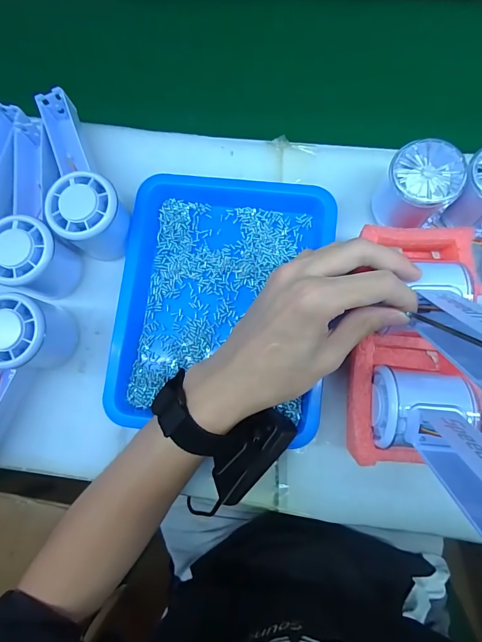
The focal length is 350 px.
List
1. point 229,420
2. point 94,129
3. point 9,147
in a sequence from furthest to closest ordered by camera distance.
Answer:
point 94,129, point 9,147, point 229,420

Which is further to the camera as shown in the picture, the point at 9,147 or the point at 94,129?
the point at 94,129

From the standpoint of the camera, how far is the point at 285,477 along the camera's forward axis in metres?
0.295

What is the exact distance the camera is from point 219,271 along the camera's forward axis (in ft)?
1.045

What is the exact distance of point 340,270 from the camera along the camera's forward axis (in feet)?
0.702

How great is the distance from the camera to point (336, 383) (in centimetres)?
29.4

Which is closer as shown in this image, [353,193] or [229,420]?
[229,420]

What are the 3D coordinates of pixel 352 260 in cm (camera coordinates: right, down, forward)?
(6.8, -3.7, 21.4)

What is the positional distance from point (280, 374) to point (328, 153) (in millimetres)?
233

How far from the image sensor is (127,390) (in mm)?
300

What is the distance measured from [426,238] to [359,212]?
71 millimetres

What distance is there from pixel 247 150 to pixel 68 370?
0.871 feet

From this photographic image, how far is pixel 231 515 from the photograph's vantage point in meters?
0.490

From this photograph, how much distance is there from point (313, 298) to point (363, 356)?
94 mm

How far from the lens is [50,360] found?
1.000ft

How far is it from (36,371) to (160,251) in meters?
0.153

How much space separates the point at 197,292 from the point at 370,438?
7.30 inches

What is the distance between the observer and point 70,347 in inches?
12.29

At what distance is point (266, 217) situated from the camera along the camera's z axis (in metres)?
0.323

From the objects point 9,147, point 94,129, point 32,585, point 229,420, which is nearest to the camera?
point 229,420

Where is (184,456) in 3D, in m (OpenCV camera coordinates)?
(-0.038, 0.092, 0.236)

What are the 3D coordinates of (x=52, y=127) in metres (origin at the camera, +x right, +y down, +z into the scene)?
(-0.173, -0.178, 0.322)

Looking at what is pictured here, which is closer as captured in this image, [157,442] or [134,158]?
[157,442]
